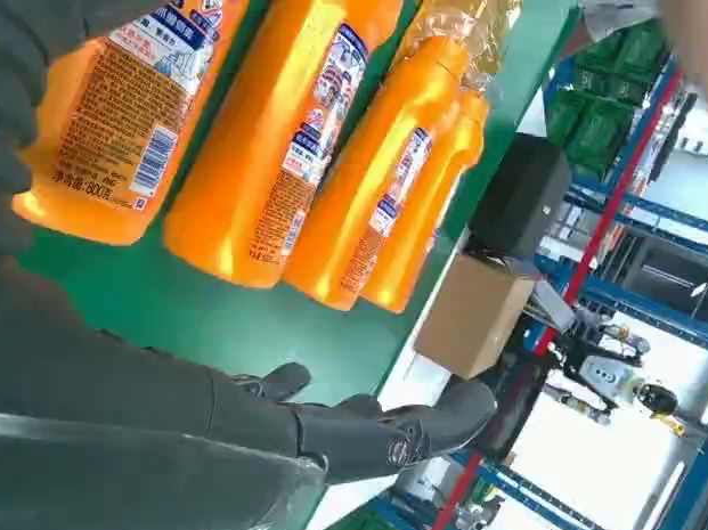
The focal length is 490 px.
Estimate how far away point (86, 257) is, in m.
0.303
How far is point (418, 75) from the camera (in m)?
0.439
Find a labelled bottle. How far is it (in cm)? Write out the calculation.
Pixel: (387, 151)
Endpoints: (311, 296), (449, 37)
Apparent size = sqrt((449 - 311)**2 + (296 - 37)**2) = 293 px
True size ~ 27.0 cm
Distance = focal length * true size / apparent size = 490 * 27.0 / 293 = 45.2 cm
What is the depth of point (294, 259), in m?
0.426
